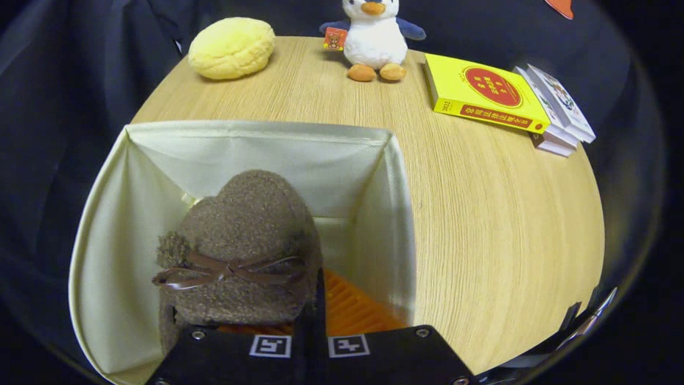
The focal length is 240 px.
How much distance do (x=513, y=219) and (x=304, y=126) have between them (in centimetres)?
35.0

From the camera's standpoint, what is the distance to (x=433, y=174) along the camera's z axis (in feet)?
1.086

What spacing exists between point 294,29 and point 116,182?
2.151 feet

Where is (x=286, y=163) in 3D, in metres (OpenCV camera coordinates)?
(-0.043, -0.026, 0.183)

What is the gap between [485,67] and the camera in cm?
39.7

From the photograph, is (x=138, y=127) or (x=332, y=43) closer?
(x=138, y=127)

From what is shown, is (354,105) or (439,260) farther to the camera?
(354,105)

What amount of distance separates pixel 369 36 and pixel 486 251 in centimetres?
42.9

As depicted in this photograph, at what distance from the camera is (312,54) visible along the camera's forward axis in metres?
0.432

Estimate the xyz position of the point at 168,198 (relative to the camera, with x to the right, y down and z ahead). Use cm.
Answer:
(-18.1, 1.0, 20.7)

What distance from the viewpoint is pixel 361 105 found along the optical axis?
377 mm

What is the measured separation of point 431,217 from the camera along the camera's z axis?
303 mm

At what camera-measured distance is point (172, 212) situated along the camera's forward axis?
0.706 feet

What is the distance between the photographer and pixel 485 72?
1.275 feet

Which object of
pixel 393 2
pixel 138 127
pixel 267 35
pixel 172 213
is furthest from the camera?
pixel 267 35

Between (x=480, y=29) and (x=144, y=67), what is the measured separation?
39.79 inches

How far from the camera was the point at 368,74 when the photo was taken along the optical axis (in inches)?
15.15

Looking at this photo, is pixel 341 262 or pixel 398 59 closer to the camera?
pixel 341 262

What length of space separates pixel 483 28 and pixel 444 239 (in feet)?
2.068

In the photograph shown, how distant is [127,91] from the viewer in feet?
1.473

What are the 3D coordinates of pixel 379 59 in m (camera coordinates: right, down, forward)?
(0.075, -0.265, 0.363)

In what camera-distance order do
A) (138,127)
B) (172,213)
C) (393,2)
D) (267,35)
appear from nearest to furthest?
(138,127), (172,213), (393,2), (267,35)

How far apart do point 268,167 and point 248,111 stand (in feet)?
0.738
